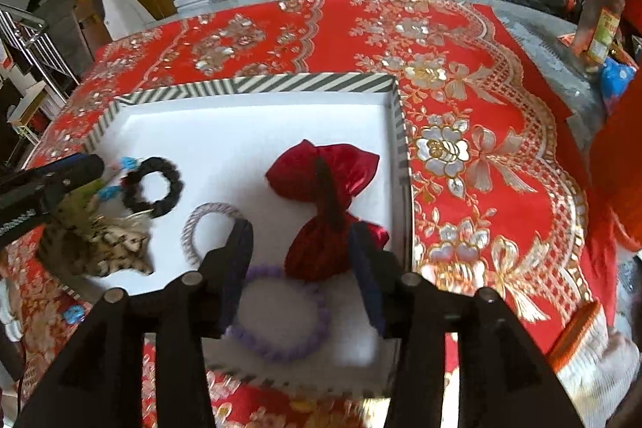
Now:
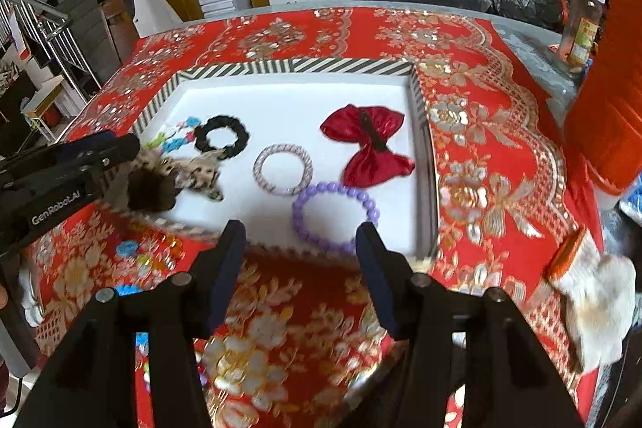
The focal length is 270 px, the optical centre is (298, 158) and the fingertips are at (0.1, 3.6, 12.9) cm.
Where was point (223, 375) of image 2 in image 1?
out of view
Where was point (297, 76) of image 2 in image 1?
[245, 97]
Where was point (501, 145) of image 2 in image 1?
[510, 190]
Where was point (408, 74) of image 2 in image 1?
[387, 91]
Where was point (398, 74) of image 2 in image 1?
[373, 91]
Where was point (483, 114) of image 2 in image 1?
[489, 143]
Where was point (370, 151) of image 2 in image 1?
[324, 226]
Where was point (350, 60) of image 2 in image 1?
[310, 74]
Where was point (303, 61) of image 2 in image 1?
[251, 78]
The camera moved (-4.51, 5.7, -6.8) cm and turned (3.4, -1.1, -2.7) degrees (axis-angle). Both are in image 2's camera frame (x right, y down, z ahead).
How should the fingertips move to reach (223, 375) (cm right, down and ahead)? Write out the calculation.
In image 1: out of view, so can't triangulate
Depth by eye ≈ 14.3 cm
Right of the camera ≈ -5.4 cm
Down from the camera ≈ 15.8 cm
From the fingertips = (right, down, depth) - fingertips = (-5.4, 15.8, 14.3) - (0.1, 3.6, 12.9) = (-5.5, 12.2, 1.4) cm
Would closing now pinch that exact spot? no
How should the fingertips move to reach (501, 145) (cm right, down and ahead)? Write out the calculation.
In image 1: (510, 190)
Lens distortion: too large to triangulate
Depth by eye ≈ 22.7 cm
Right of the camera ≈ 21.6 cm
Down from the camera ≈ -1.4 cm
From the fingertips = (right, down, depth) - fingertips = (21.6, -1.4, 22.7) - (0.1, 3.6, 12.9) = (21.5, -5.0, 9.8) cm
Would closing now pinch that exact spot? no
